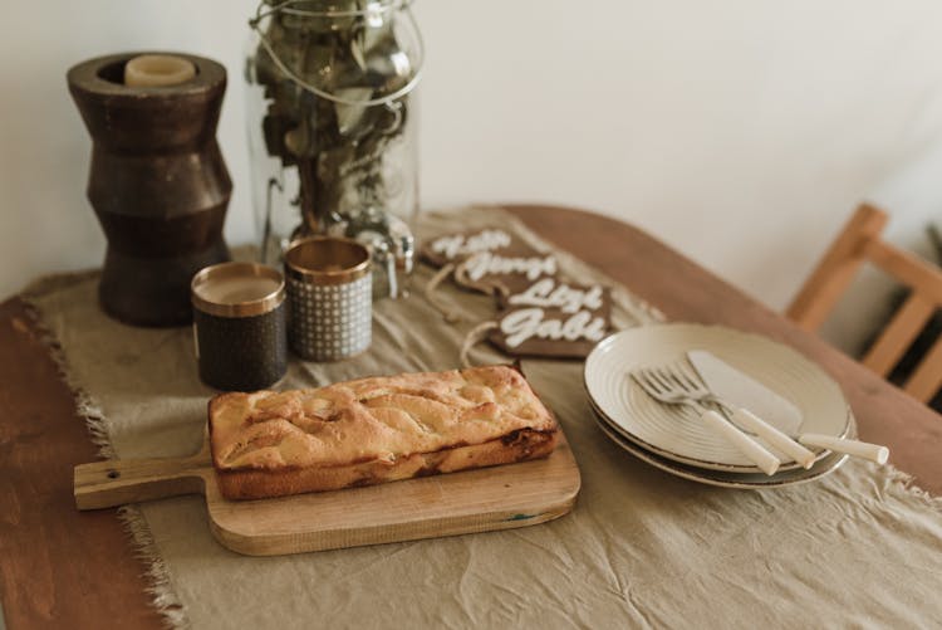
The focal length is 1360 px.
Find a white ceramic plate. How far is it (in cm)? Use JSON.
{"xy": [682, 419], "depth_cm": 112.7}
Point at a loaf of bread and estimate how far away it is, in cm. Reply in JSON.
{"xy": [374, 431], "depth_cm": 103.1}
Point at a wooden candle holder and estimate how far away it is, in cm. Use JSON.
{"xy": [153, 184], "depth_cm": 116.8}
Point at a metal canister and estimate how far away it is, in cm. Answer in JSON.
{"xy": [240, 326], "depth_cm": 110.7}
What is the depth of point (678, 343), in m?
1.231
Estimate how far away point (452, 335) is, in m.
1.255
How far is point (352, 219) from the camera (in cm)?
127.5
